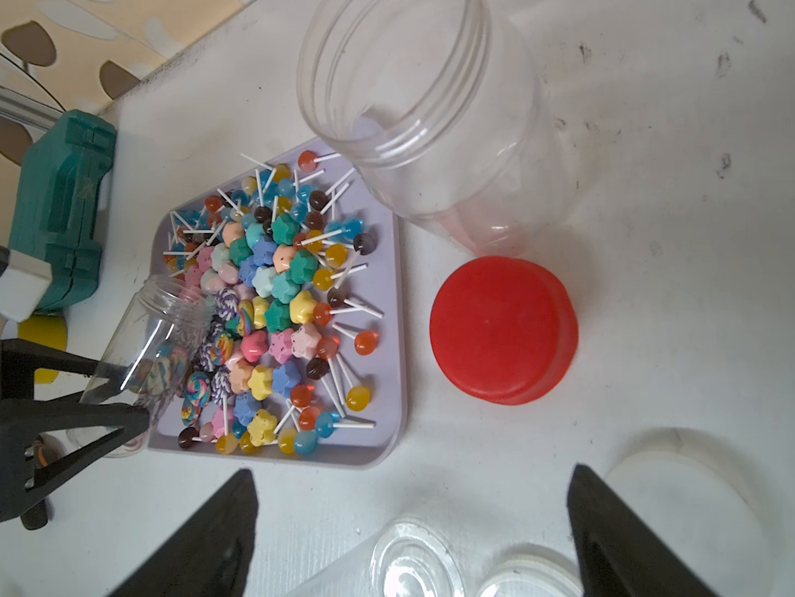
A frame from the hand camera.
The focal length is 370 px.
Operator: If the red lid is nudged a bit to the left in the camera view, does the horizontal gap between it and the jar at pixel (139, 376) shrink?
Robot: Yes.
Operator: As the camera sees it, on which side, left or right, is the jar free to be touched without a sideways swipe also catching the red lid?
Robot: Left.
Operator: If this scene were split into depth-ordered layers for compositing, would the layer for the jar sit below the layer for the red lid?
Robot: Yes.
